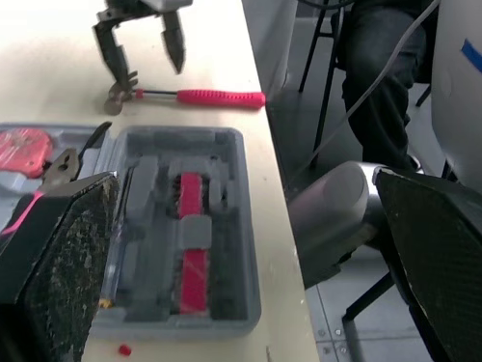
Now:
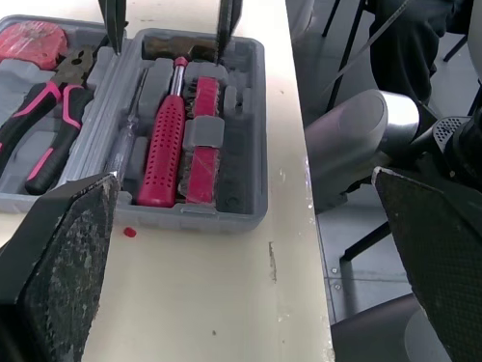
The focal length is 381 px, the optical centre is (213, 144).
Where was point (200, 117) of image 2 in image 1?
[187, 217]
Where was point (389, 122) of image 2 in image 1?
[371, 193]
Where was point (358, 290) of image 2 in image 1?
[364, 351]
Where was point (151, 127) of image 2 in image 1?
[140, 231]
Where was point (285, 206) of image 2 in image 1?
[278, 303]
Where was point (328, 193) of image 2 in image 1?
[320, 268]
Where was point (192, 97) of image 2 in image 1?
[177, 195]
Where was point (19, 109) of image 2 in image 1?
[8, 225]
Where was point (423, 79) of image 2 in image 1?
[399, 129]
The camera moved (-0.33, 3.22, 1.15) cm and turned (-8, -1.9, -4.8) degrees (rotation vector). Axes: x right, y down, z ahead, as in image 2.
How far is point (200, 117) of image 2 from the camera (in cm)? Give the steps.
In image 1: (187, 217)
Lens distortion: small
With the camera's turn undone = (187, 217) rotated by (8, 1.9, 4.8) degrees = (196, 161)
Disparity in y = 161 − 117 = 44 px
Pixels from centre = 161 − 144 = 17 px
Depth = (focal length × move down − pixels from centre × move ahead) ÷ disparity = (381 × 3.22 − 17 × 1.15) ÷ 44 = (1226.82 − 19.55) ÷ 44 = 1207.27 ÷ 44 = 27.4 cm
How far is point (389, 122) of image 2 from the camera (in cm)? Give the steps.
In image 1: (371, 193)
Lens distortion: small
With the camera's turn undone = (371, 193) rotated by (8, 1.9, 4.8) degrees = (382, 154)
Disparity in y = 154 − 122 = 32 px
Pixels from centre = 154 − 144 = 10 px
Depth = (focal length × move down − pixels from centre × move ahead) ÷ disparity = (381 × 3.22 − 10 × 1.15) ÷ 32 = (1226.82 − 11.5) ÷ 32 = 1215.32 ÷ 32 = 38.0 cm
